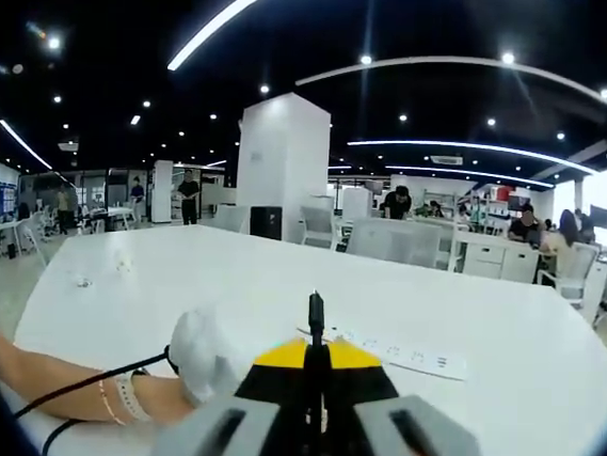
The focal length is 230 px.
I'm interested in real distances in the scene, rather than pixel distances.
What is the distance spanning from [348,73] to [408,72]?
87.7 cm

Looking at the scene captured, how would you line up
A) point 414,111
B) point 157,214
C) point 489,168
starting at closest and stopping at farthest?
1. point 414,111
2. point 489,168
3. point 157,214

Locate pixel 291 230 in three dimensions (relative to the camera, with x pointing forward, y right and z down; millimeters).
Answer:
(3102, -162, 30)

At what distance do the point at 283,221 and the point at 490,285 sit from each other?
2579 mm

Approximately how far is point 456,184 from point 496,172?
51.71 inches

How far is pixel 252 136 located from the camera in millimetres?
3191

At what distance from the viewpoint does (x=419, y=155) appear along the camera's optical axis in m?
4.884

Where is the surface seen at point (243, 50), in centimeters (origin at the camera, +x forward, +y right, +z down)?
(217.5, -81.2, -231.0)

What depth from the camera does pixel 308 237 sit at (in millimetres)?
2810

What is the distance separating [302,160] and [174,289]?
2858mm

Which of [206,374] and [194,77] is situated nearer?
[206,374]

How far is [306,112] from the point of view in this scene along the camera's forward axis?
3041 mm

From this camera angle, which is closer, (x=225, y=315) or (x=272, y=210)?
(x=225, y=315)

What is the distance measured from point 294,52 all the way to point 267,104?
938 millimetres

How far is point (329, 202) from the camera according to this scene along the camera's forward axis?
8.693ft

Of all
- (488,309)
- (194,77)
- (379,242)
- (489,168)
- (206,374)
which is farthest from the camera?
(489,168)

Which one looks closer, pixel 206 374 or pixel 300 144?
pixel 206 374

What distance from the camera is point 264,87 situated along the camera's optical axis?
106.55 inches

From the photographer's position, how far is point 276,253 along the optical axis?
3.169ft

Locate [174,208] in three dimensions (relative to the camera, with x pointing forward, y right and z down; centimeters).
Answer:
(669.5, -437.6, -67.1)

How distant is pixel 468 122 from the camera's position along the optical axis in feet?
10.168

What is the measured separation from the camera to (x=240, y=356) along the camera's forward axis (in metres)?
0.291

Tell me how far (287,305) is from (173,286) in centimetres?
31.6
